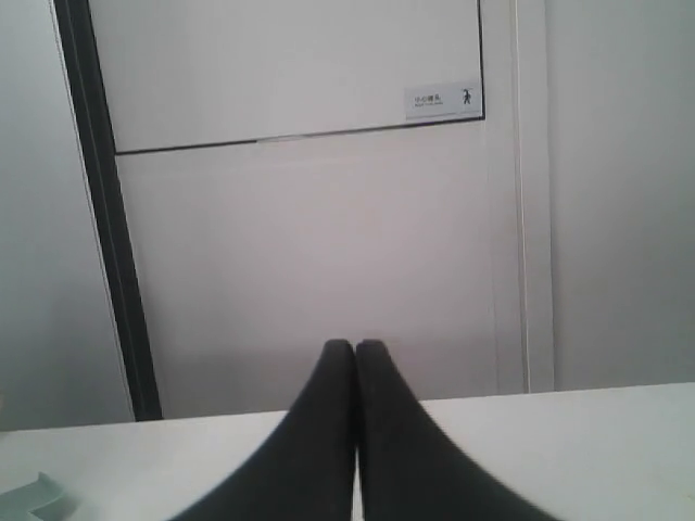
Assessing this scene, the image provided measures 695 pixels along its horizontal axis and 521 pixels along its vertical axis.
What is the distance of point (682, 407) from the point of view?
646 millimetres

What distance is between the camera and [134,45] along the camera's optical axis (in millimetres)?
1011

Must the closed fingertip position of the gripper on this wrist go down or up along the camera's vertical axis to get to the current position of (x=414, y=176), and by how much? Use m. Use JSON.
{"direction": "up", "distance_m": 0.151}

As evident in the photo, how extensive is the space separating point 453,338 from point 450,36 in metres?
0.599

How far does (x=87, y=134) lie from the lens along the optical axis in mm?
990

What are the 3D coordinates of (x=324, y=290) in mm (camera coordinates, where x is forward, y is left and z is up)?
(1097, 44, -111)

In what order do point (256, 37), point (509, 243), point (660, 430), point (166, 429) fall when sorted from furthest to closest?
point (509, 243), point (256, 37), point (166, 429), point (660, 430)

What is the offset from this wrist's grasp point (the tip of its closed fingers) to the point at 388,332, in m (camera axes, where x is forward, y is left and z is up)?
(0.997, -0.088, -0.169)

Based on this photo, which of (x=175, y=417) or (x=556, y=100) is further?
(x=175, y=417)

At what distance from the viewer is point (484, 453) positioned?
0.600 metres

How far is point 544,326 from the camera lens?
3.690 ft

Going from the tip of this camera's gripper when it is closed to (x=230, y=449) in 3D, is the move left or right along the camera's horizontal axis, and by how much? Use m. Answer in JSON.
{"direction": "left", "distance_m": 0.143}

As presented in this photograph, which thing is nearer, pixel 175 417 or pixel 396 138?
pixel 396 138

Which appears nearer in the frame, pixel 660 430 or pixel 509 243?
pixel 660 430

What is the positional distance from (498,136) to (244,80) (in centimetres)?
49.8

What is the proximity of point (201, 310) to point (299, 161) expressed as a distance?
37.1 cm

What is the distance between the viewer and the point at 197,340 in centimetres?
112.1

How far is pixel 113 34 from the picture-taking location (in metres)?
1.010

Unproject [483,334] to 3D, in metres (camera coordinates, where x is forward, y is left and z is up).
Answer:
(1.122, -0.289, -0.206)

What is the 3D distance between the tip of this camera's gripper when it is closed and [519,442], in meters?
0.569

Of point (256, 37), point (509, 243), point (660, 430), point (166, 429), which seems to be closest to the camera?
point (660, 430)

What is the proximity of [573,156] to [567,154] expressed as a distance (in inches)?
0.53

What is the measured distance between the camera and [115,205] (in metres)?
1.046

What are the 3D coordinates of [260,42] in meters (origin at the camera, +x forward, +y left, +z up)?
(1.003, 0.160, 0.362)

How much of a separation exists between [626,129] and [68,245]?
3.525ft

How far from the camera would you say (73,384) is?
1.051 meters

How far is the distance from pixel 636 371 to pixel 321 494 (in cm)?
127.0
